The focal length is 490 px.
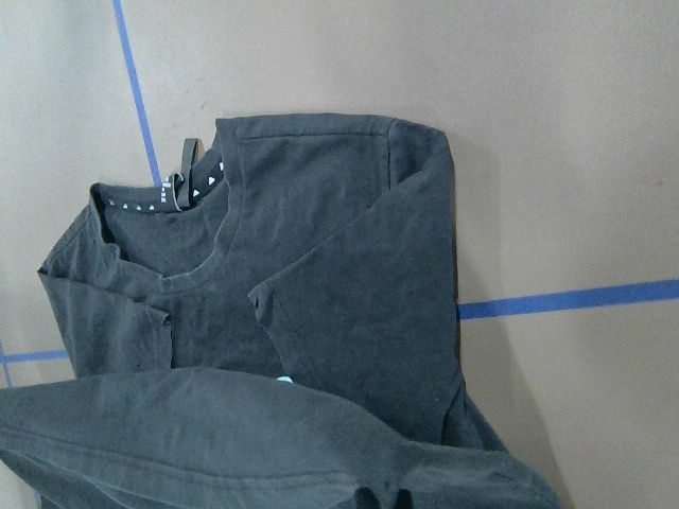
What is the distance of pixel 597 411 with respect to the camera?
267 mm

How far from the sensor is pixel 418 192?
0.958ft

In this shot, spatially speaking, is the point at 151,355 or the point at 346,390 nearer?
the point at 346,390

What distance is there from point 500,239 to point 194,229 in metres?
0.253

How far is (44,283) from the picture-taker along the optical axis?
1.819ft

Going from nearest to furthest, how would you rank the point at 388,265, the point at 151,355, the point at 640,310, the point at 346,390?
the point at 640,310
the point at 388,265
the point at 346,390
the point at 151,355

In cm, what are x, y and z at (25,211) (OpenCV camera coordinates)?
(-36.6, -4.8, 56.9)

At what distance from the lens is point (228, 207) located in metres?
0.389

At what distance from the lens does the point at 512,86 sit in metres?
0.267

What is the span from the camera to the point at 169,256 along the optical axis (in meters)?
0.438

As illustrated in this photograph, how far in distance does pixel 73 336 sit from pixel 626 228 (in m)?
0.532

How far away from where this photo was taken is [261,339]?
0.391 metres

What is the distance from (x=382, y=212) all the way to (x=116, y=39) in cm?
31.0

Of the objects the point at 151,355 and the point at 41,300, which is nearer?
the point at 151,355

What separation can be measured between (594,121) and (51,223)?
1.765 feet

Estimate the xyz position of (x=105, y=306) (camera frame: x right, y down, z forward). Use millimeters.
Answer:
(-237, 55, 494)

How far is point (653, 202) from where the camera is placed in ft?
0.787

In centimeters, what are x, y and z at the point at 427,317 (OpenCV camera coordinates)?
(5.3, 4.0, 30.4)

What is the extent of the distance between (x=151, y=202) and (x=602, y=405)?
1.246 ft

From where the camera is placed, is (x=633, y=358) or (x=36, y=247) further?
(x=36, y=247)

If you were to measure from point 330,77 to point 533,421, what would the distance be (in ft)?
0.816

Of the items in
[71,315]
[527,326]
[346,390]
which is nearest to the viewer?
[527,326]

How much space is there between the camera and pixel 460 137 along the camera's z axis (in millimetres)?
286
